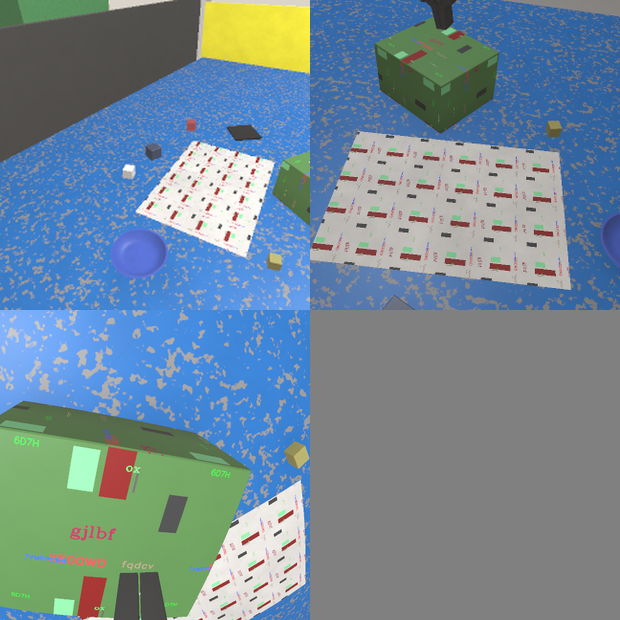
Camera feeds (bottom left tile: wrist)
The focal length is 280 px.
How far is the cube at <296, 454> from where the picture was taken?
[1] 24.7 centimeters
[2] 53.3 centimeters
1
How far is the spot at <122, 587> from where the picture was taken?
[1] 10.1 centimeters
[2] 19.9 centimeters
1
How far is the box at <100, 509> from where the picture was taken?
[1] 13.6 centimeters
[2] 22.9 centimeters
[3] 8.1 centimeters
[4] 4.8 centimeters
1
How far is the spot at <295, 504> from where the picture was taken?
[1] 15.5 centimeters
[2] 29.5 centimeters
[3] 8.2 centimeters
2
